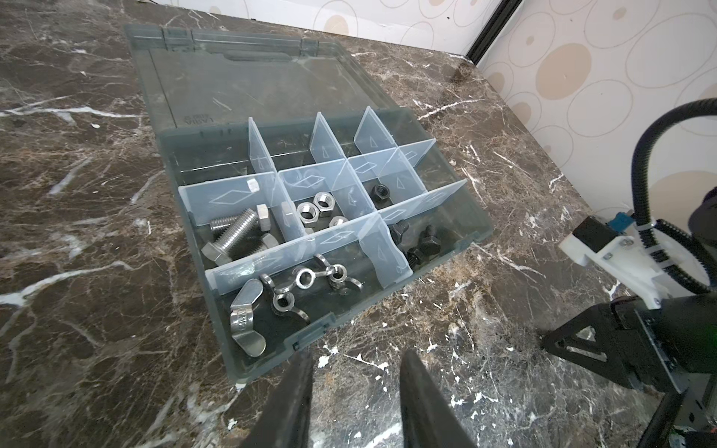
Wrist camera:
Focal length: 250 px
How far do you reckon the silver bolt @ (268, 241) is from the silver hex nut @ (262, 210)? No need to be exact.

about 30 millimeters

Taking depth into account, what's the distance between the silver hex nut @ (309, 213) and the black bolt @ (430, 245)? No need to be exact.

about 142 millimeters

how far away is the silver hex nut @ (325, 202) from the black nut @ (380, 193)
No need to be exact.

about 77 millimeters

